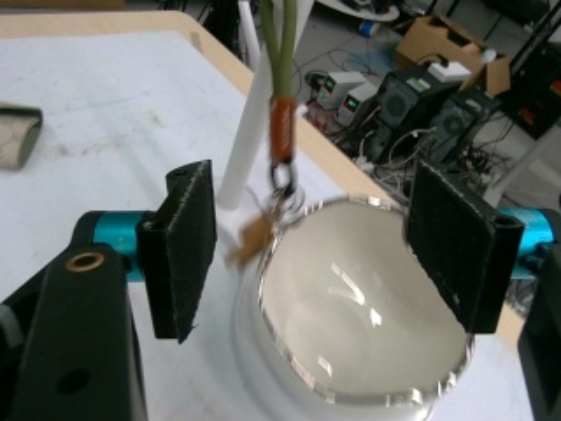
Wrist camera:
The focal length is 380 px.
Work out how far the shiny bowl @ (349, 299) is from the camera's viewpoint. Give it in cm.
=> 28.9 cm
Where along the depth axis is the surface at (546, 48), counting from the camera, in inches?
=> 87.7 in
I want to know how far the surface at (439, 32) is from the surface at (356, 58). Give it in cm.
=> 47.5 cm
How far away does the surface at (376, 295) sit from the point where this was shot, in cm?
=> 28.0 cm
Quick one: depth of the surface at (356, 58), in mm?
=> 2307 mm
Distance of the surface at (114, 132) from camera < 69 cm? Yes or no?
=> yes
